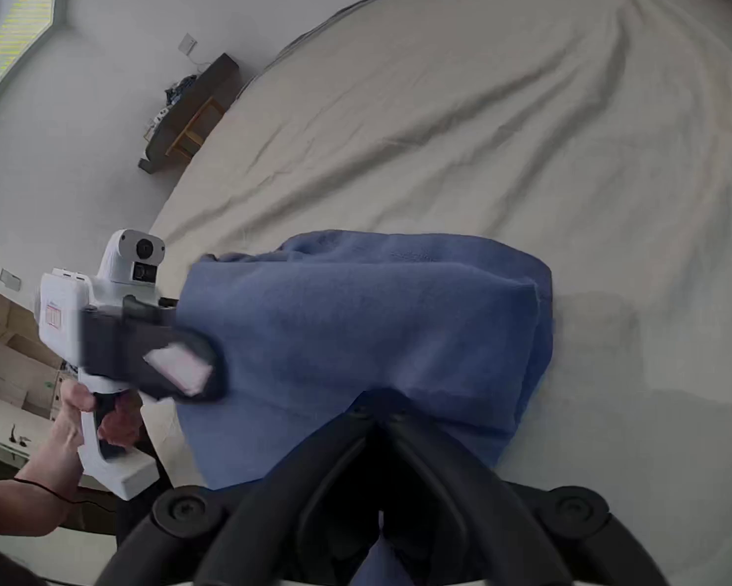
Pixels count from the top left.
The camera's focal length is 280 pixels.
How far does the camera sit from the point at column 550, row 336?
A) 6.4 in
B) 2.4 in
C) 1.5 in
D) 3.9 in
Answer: D) 3.9 in
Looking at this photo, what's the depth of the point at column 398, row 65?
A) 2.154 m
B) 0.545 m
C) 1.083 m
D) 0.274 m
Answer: D) 0.274 m
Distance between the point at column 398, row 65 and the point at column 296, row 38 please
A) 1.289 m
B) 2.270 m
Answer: A) 1.289 m
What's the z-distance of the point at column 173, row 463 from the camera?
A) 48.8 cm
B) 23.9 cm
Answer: B) 23.9 cm
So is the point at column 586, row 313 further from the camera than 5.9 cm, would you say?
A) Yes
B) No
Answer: A) Yes
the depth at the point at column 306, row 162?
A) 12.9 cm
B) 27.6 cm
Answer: B) 27.6 cm
